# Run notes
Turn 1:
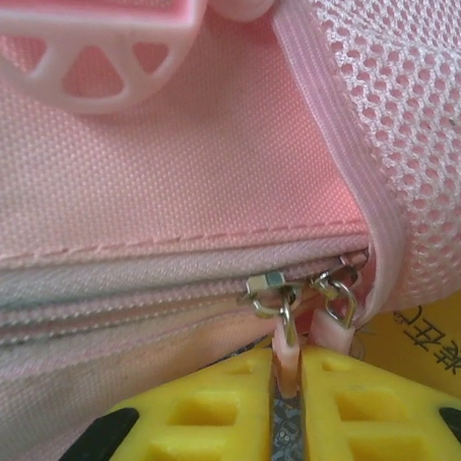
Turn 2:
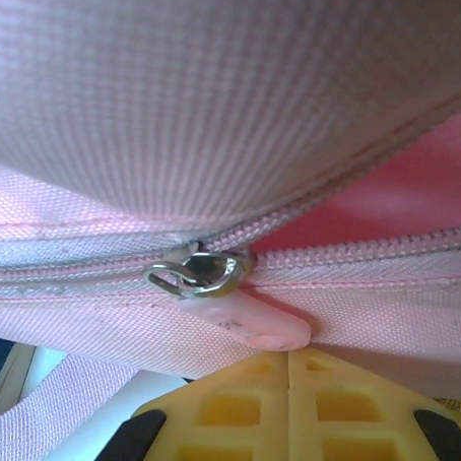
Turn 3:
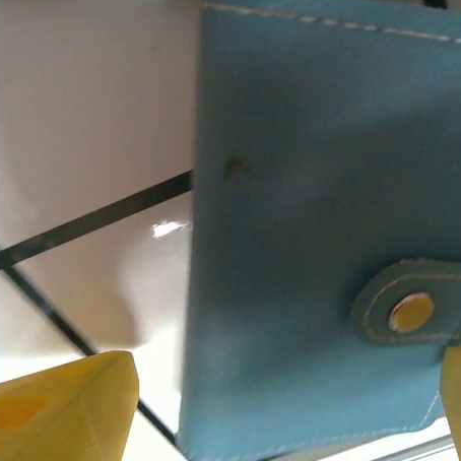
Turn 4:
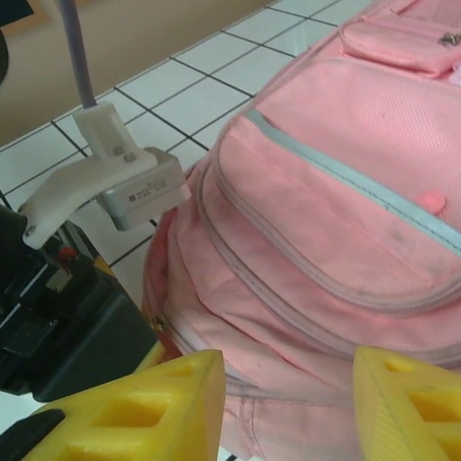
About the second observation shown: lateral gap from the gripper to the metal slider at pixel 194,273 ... 1.9 cm left.
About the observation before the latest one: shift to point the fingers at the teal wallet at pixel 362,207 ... 1.3 cm right, 4.2 cm up.
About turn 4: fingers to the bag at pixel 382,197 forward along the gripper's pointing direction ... 13.1 cm.
